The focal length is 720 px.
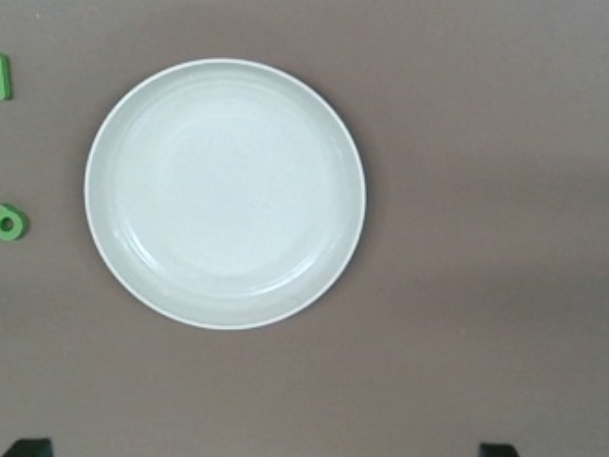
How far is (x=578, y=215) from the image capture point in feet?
1.76

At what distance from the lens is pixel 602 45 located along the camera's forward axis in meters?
0.50

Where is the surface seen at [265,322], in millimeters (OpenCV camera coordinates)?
(-29, 70, 538)

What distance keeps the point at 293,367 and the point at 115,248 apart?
16.7 centimetres

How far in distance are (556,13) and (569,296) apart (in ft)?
0.71

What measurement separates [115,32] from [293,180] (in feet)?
0.54

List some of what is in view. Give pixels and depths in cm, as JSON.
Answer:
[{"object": "beige plate", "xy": [224, 193], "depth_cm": 52.9}]

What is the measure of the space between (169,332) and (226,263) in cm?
7.5

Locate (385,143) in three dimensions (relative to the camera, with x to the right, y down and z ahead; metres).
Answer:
(0.060, -0.063, 0.523)

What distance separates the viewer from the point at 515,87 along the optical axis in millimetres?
511

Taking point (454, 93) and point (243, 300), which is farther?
point (243, 300)

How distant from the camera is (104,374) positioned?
577 millimetres

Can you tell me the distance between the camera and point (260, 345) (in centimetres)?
56.9

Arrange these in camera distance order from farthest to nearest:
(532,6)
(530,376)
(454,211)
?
(530,376), (454,211), (532,6)

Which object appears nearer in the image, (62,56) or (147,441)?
(62,56)

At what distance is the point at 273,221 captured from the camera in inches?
21.05

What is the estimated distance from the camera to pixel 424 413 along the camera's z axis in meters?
0.59

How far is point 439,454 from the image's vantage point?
59.8 cm
